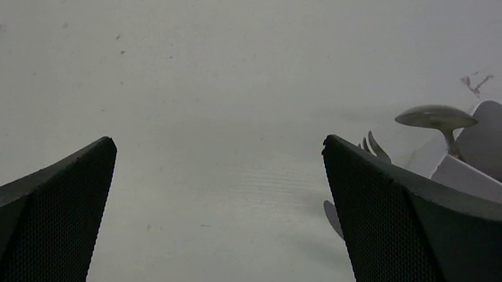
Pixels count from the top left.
Tell me if the fingertips are on the left or right side of the fork seen at (372, 144) as seen in the image.
left
Gripper needs clearance from the spoon seen at (435, 119). Right or left?
left
To reach where the fork seen at (372, 144) sits, must the spoon seen at (435, 119) move closer to the camera or farther from the camera?
farther
